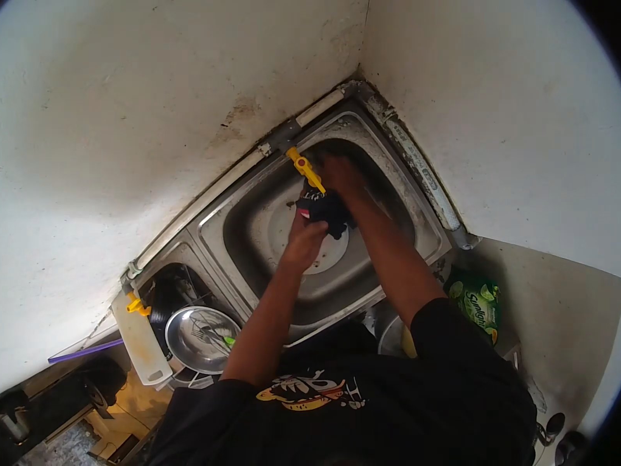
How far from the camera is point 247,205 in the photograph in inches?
24.03

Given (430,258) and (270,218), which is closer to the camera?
(430,258)

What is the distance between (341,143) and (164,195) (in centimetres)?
44.1

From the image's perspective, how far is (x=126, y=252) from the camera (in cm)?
39.9

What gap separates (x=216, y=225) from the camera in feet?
1.75

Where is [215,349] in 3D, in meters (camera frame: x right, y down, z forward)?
(-0.266, 0.334, 0.582)

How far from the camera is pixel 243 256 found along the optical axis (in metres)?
0.59

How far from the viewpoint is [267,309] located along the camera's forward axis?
0.39 m

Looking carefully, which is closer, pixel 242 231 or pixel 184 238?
pixel 184 238

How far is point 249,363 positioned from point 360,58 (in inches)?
21.77

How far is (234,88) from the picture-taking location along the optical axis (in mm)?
235

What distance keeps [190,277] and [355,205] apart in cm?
51.5

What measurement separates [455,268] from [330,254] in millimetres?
374

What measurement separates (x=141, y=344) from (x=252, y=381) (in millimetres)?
446

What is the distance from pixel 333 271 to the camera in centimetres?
67.1

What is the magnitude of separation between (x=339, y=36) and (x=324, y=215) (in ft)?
1.05

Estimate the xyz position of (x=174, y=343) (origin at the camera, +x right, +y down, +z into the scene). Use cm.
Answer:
(-36.9, 30.6, 52.8)

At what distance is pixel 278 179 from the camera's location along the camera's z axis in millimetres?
658

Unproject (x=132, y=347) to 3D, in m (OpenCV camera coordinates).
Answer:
(-0.545, 0.361, 0.521)

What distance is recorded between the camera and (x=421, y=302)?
314mm
